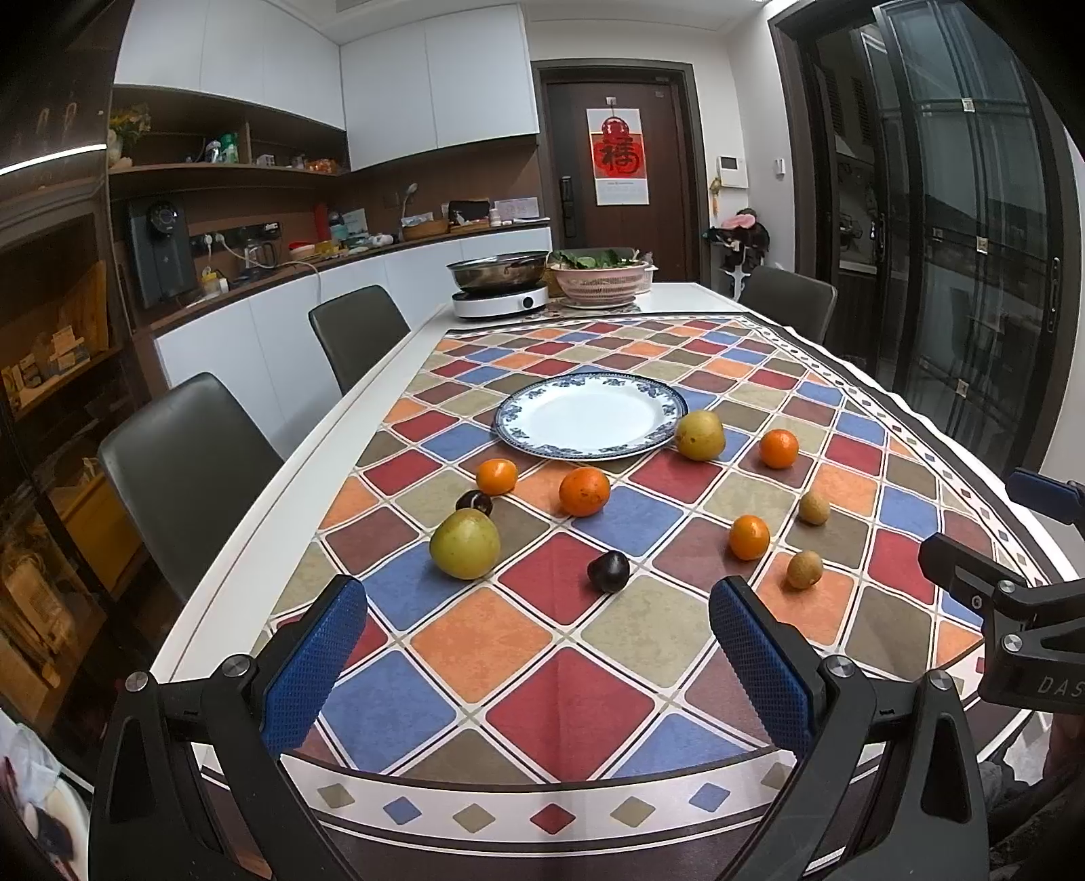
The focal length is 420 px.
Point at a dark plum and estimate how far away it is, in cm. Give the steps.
Position in the image: (608, 571)
Endpoints: (591, 584), (630, 561)
Apparent size = sqrt((630 - 591)^2 + (584 - 561)^2) = 45 px
True size: about 2.9 cm
Distance = focal length * true size / apparent size = 420 * 2.9 / 45 = 27.1 cm
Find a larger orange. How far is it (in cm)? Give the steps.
Position in the image: (584, 490)
Endpoints: (558, 492), (610, 492)
Apparent size = 610 - 558 = 52 px
True size: about 4.0 cm
Distance = focal length * true size / apparent size = 420 * 4.0 / 52 = 32.3 cm
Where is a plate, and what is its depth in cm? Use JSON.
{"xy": [588, 415], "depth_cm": 47.7}
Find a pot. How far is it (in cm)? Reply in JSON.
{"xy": [498, 268], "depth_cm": 90.3}
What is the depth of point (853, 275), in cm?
156.2
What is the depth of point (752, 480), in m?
0.343
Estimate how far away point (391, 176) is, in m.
1.906
